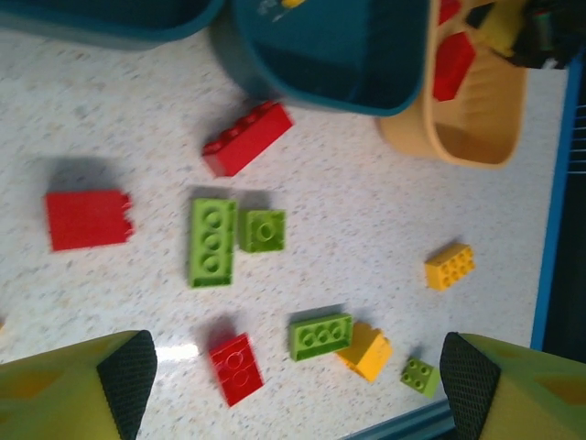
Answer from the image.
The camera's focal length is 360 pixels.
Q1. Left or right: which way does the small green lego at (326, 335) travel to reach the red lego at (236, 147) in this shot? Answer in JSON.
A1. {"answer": "left"}

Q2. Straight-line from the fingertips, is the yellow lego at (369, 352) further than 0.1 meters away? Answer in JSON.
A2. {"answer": true}

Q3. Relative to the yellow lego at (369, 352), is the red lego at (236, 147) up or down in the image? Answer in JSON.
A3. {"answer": "up"}

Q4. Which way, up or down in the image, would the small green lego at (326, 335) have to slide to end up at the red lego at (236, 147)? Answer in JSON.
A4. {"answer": "up"}

